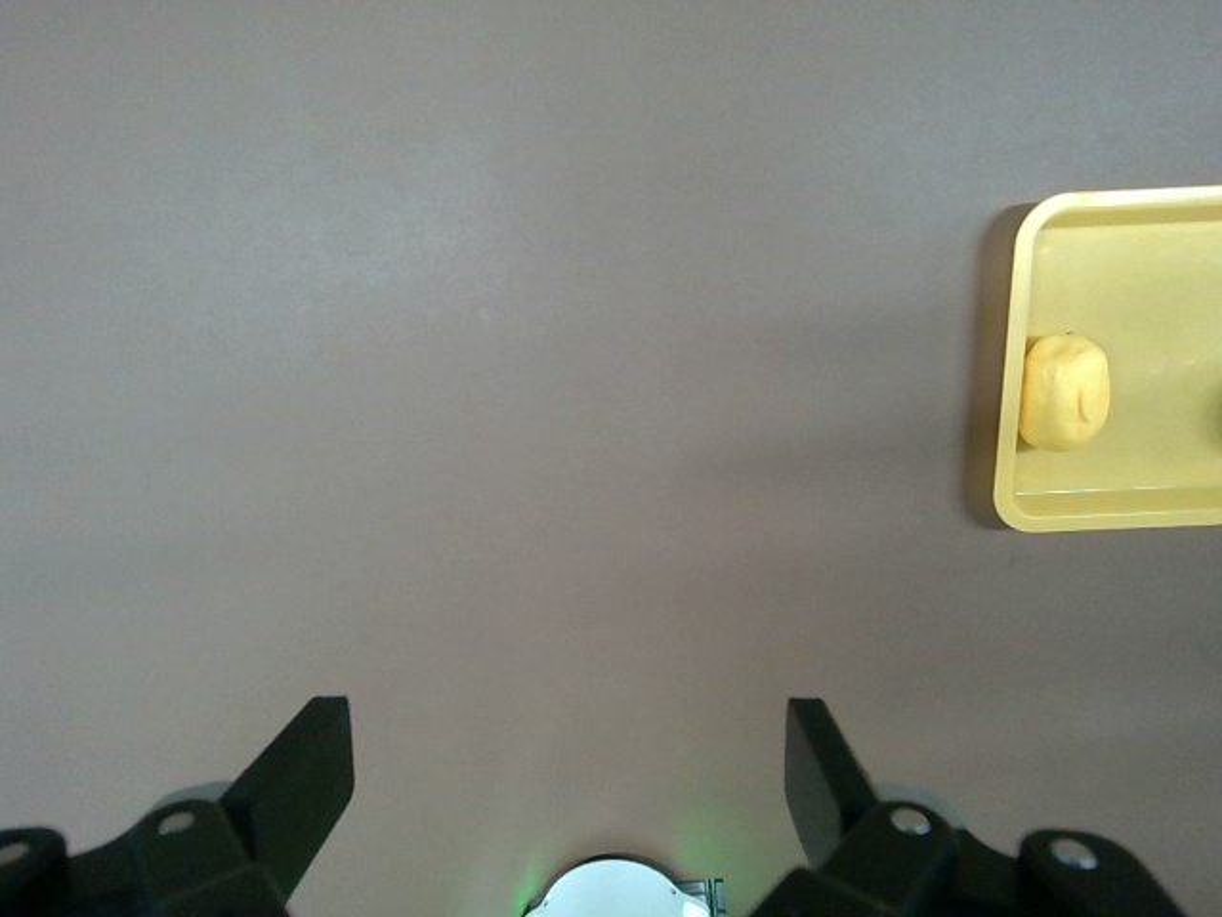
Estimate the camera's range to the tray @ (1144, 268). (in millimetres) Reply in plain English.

The range from the camera to the tray @ (1144, 268) is 570 mm.

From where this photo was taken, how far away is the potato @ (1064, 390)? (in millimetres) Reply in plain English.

Measured from the camera, the potato @ (1064, 390) is 552 mm away.

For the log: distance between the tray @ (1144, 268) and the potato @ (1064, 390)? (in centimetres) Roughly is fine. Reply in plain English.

The real-world distance between the tray @ (1144, 268) and the potato @ (1064, 390) is approximately 12 cm.

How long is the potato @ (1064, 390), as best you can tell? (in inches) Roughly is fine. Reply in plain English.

Physically, the potato @ (1064, 390) is about 4 in in length.

